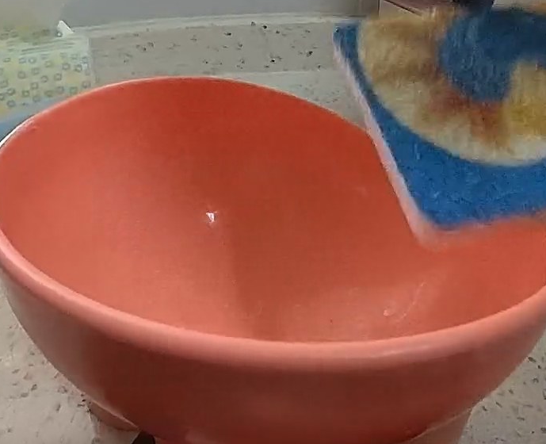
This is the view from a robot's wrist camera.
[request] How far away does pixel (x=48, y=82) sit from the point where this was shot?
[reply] Approx. 37 centimeters.
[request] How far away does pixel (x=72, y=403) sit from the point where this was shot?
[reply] Approx. 18 centimeters.
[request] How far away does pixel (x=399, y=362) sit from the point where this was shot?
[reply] Approx. 7 centimeters.
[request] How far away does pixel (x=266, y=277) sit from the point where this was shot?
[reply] Approx. 18 centimeters.
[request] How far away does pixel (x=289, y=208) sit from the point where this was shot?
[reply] Approx. 18 centimeters.
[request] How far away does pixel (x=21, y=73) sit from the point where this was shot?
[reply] Approx. 36 centimeters.
